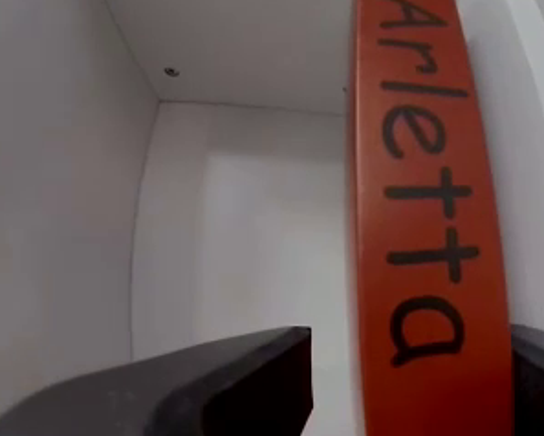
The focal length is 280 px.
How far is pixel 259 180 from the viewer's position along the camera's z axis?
1.048 ft

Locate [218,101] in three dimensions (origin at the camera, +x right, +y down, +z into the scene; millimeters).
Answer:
(-69, -135, 333)

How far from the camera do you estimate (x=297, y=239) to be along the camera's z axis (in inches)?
12.06

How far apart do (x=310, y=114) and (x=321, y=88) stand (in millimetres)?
47

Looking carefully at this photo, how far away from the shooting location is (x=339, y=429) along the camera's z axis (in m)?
0.27

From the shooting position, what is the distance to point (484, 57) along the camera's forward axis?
0.10 meters

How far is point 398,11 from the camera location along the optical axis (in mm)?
81

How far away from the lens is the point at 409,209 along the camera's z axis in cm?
7.2

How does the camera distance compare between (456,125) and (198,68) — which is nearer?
(456,125)

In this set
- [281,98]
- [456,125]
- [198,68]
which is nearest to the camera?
[456,125]

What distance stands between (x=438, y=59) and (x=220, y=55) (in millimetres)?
236

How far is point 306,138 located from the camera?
325 mm

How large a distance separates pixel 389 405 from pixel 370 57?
112 millimetres

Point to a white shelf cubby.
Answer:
(28, 174)

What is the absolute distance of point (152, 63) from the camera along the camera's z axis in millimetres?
276

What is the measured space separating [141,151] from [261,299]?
20.4 cm

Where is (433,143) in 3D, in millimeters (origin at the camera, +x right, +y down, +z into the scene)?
(48, -23, 73)

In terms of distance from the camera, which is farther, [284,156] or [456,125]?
[284,156]

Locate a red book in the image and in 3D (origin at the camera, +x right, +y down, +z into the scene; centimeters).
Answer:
(427, 248), at (4.2, 1.0, 6.9)
